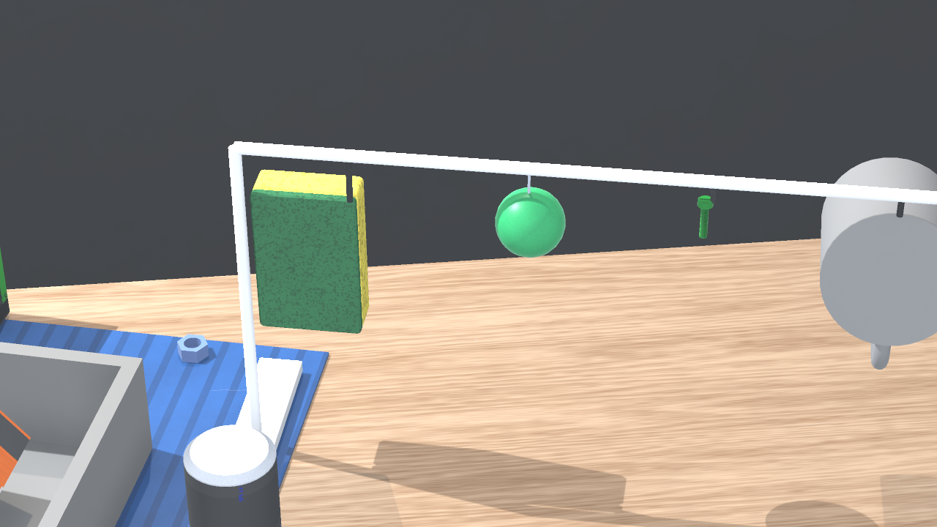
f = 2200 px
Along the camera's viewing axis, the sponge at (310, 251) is 1.37 m out.
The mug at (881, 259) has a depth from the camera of 1.31 m.
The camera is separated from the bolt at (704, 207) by 1.31 m.
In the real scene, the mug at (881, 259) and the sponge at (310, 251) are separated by 0.35 m, point to point.
